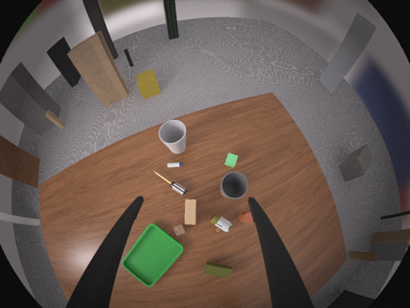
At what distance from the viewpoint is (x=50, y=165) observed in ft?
3.475

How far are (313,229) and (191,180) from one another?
0.512m

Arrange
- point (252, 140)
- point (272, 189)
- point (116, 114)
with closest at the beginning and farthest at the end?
point (272, 189), point (252, 140), point (116, 114)

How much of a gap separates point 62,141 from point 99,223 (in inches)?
71.84

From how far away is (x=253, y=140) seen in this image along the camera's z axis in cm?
49.6

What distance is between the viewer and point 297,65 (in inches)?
70.58

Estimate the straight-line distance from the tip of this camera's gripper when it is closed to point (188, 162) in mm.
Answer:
365

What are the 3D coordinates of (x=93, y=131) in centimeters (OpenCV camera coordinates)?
(-127.7, -25.4, 122.9)

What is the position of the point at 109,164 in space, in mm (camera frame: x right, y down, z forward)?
(-376, 41, 456)

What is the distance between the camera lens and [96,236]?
348 mm

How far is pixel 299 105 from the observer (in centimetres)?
138.7

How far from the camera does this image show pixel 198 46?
1.841 meters

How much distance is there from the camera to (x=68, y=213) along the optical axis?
365mm

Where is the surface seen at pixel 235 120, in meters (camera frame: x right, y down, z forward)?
(0.123, -0.133, 0.529)

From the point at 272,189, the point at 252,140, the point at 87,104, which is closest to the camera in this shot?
the point at 272,189

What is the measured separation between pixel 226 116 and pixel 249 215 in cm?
37.2

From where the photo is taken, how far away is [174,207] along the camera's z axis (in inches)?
16.03

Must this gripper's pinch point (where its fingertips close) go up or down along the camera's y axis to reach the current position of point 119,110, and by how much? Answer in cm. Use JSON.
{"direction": "up", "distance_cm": 53.7}

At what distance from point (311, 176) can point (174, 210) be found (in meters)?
0.537

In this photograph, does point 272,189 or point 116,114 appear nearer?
point 272,189

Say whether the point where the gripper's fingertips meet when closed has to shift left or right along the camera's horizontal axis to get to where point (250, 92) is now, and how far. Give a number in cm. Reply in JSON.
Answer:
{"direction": "right", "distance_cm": 52.0}

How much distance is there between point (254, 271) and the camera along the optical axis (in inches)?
12.71

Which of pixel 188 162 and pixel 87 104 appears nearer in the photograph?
pixel 188 162

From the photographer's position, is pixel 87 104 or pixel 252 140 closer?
pixel 252 140

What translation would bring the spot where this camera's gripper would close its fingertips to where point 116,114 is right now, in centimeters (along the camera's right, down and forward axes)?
(-97.9, -47.0, 120.1)

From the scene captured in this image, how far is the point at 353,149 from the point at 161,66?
3.022 meters

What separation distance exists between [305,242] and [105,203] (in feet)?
2.484
